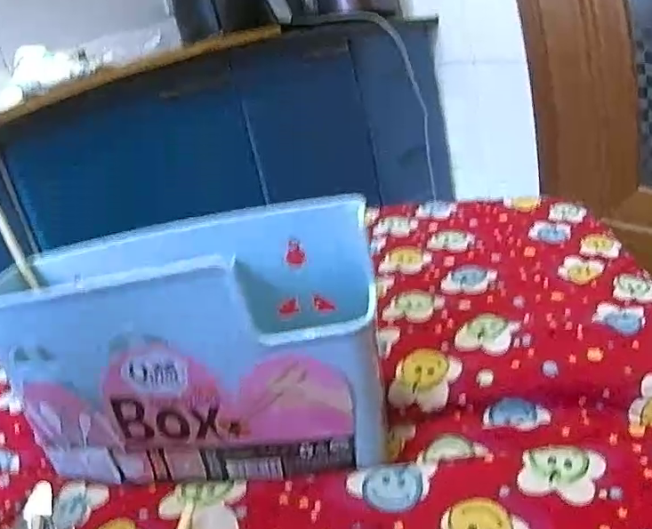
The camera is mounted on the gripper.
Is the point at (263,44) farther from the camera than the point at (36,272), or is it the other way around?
the point at (263,44)
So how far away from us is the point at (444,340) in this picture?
30.9 centimeters
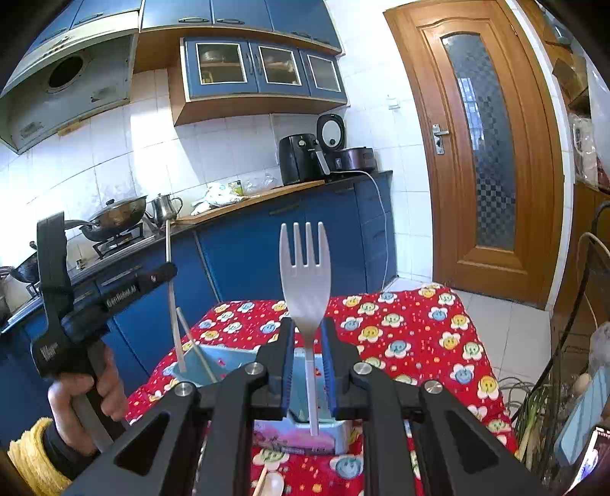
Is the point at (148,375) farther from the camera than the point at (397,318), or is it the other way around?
the point at (148,375)
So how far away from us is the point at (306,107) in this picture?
129.3 centimeters
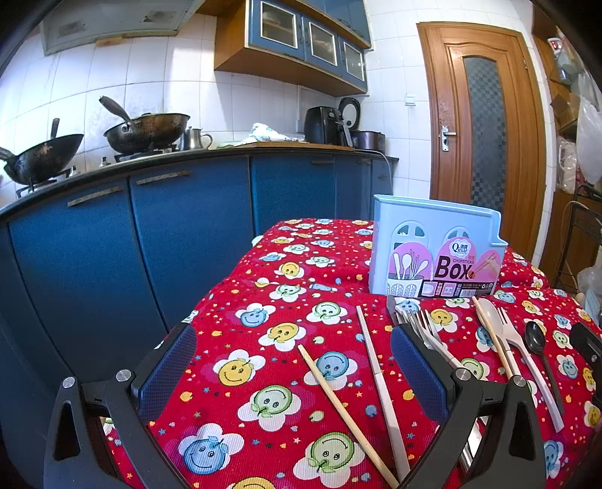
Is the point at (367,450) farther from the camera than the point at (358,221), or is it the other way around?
the point at (358,221)
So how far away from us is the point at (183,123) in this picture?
64.1 centimeters
